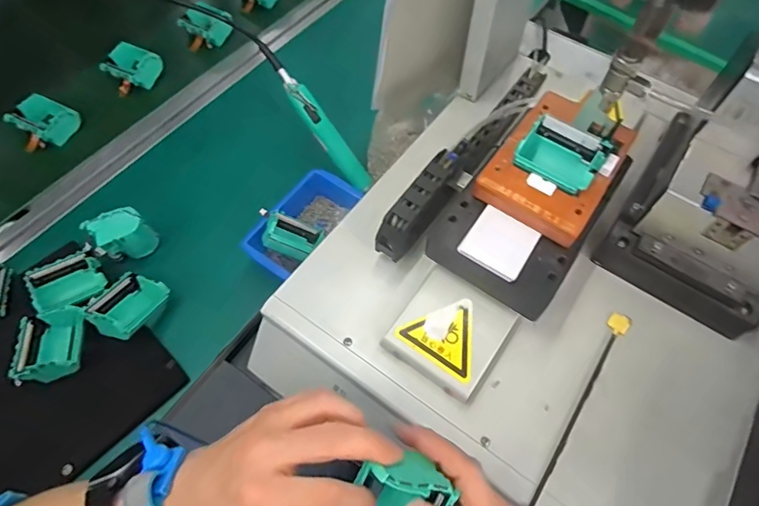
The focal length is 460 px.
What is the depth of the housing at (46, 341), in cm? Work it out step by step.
Opposite edges: (48, 311), (48, 383)
Physical span ~ 7.6 cm
Span in pixels = 383 - 311 = 72 px
Distance = focal length * physical span / span in pixels = 460 * 7.6 / 72 = 48.6 cm
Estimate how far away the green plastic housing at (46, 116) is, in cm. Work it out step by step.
Opposite edges: (16, 105), (74, 134)
Physical span ~ 9.2 cm
Span in pixels = sqrt((74 - 16)**2 + (134 - 105)**2) = 65 px
Distance = focal length * physical span / span in pixels = 460 * 9.2 / 65 = 65.1 cm
